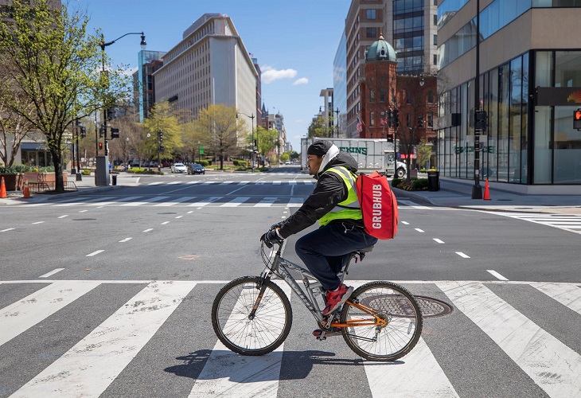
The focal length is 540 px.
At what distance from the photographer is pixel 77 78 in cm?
2964

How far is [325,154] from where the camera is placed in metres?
4.72

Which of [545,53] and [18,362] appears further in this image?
[545,53]

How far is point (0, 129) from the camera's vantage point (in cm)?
4250

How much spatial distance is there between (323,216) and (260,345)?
54.4 inches

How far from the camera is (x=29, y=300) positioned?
6.86 m

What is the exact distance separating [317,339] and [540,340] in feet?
7.25

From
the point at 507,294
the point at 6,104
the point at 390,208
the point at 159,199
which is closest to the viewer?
the point at 390,208

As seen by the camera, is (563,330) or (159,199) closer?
(563,330)

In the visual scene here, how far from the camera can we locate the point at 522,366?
4.61 meters

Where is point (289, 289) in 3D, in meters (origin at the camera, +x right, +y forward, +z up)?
(-0.02, 7.43, -1.24)

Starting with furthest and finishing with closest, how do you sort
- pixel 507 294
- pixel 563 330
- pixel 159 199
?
1. pixel 159 199
2. pixel 507 294
3. pixel 563 330

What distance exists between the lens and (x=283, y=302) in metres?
4.89

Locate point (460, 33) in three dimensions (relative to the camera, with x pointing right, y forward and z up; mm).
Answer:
(12678, 40312, 12321)

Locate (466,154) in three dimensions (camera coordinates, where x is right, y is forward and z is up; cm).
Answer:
(1281, 3925, 321)

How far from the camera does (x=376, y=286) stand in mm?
4762

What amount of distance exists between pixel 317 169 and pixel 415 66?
75.8 m

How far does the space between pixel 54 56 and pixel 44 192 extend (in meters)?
7.78

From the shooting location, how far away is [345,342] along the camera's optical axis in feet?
16.8

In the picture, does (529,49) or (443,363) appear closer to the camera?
(443,363)

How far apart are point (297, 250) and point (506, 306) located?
3279 mm

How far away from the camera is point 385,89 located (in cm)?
3850

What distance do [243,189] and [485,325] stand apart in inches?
1133
